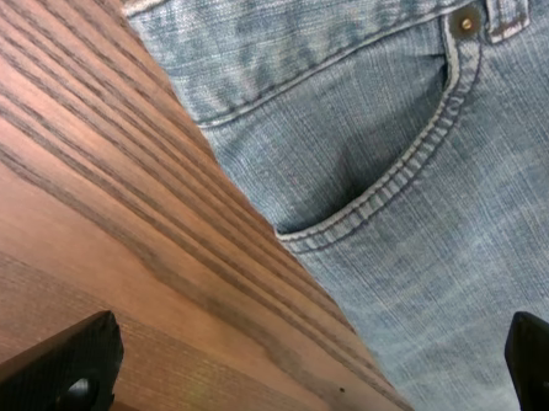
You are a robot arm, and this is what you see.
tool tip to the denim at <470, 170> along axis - 7.5 cm
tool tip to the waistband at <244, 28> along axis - 6.6 cm
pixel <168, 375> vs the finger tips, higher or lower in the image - lower
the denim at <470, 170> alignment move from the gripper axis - 6.2 cm to the right, 1.0 cm up
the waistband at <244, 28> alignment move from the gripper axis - 2.2 cm to the left, 6.3 cm up
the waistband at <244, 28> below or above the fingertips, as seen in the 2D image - above
